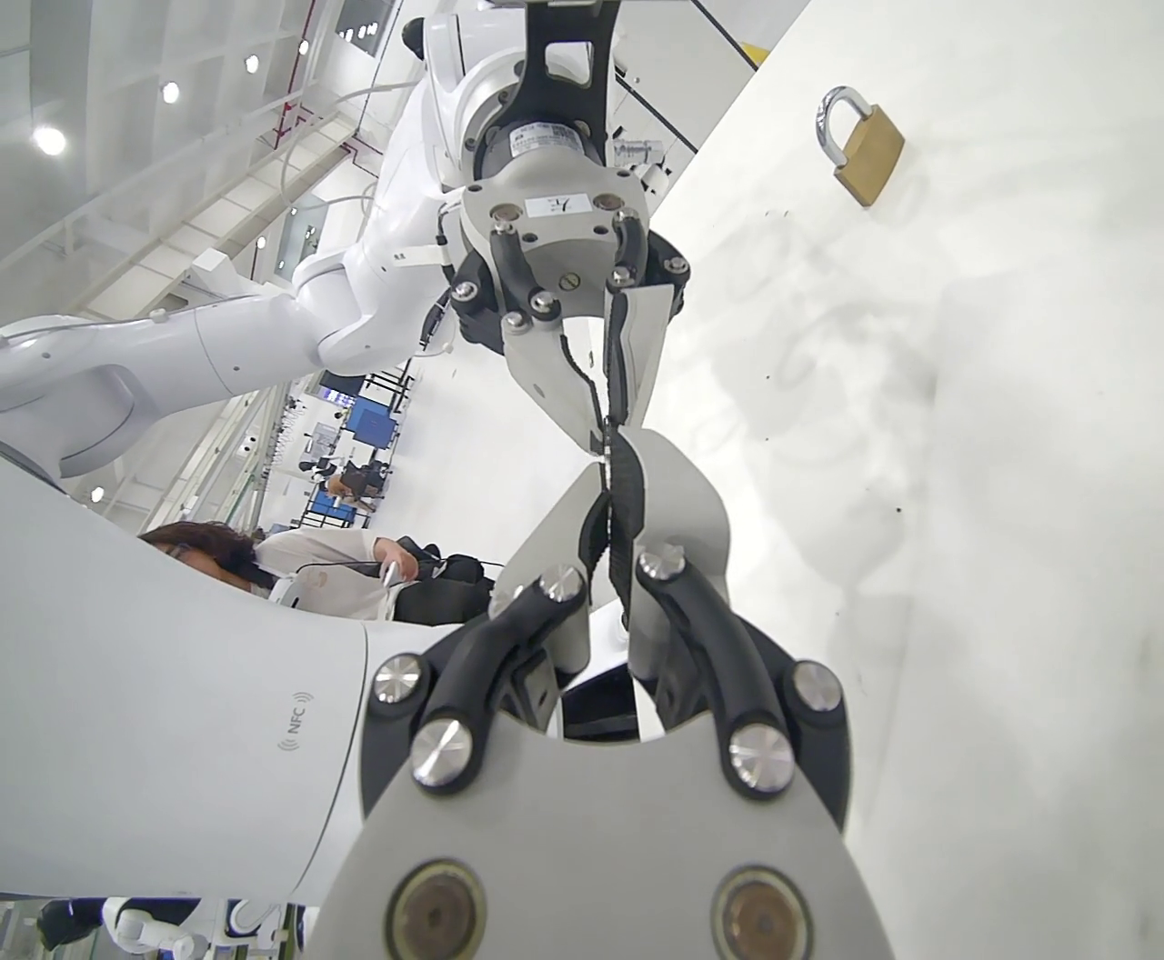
(1) Edge to edge, how wide is the brass padlock (inches)?
Solution: 1.7 inches
(2) What's the distance to the brass padlock from the camera position (inches)?
Solution: 9.5 inches
